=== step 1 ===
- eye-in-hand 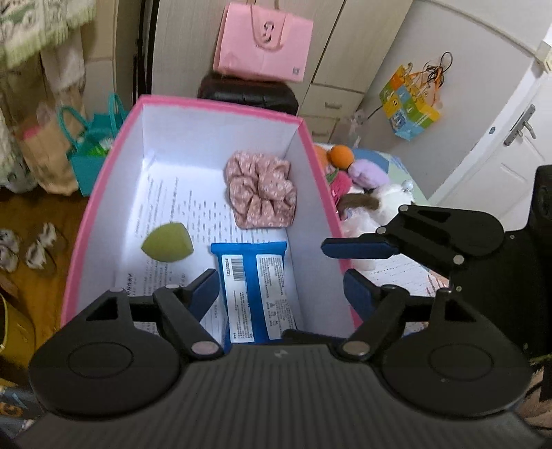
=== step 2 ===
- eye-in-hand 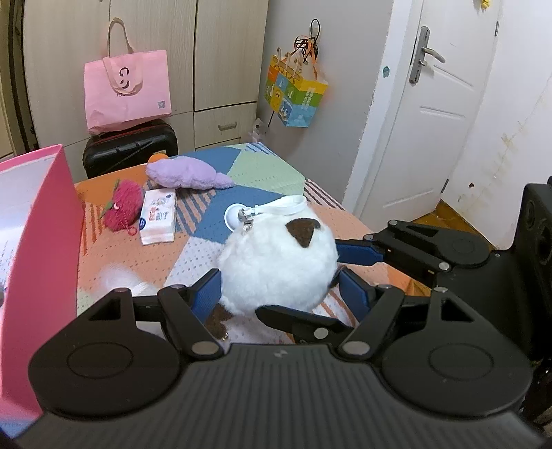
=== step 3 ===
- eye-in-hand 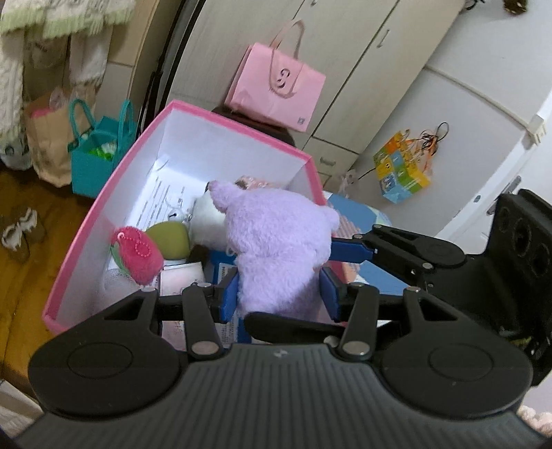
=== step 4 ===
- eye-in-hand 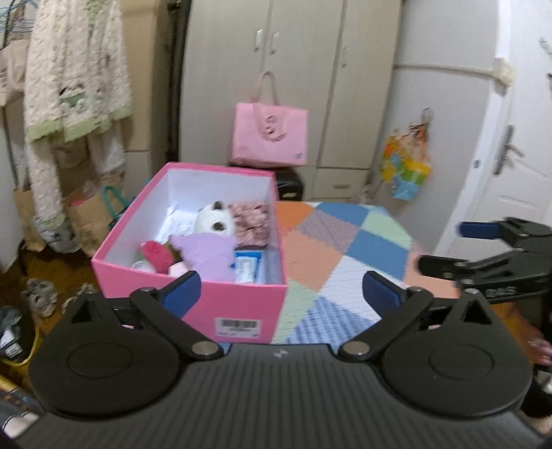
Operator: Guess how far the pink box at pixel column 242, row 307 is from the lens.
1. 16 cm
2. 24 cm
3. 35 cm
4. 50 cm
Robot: 2
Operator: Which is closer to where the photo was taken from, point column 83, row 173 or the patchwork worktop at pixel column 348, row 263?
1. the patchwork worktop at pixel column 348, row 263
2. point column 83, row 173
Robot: 1
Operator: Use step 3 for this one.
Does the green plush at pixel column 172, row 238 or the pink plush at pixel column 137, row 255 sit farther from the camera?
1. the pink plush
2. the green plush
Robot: 2
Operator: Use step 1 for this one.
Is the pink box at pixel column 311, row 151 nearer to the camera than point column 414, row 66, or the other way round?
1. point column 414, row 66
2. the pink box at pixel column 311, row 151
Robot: 2
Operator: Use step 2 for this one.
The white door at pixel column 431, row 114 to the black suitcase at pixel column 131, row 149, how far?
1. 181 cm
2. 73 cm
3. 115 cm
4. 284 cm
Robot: 3
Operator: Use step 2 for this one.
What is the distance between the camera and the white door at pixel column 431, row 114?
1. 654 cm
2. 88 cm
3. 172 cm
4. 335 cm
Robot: 2
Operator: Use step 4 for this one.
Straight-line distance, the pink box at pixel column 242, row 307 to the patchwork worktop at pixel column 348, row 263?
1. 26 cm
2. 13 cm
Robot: 1
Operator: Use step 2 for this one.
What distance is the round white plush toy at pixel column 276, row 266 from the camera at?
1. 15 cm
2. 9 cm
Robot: 1
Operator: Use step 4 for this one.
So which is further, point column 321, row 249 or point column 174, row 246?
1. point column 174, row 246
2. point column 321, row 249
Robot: 2
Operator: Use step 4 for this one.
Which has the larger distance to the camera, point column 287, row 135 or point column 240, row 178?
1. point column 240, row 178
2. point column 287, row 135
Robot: 2
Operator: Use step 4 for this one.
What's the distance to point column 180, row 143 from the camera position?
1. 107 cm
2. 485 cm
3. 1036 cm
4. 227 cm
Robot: 1
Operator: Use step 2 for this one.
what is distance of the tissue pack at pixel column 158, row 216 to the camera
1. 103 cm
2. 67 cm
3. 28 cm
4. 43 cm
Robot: 3
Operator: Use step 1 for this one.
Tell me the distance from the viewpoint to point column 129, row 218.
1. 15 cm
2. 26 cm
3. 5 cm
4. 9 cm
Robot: 2
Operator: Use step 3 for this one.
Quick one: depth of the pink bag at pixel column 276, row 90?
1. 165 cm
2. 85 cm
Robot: 2
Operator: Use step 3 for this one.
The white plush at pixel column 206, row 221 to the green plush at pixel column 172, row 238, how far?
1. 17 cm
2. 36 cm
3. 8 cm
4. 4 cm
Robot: 4
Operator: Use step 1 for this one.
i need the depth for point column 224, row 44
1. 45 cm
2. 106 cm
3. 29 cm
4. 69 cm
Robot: 4
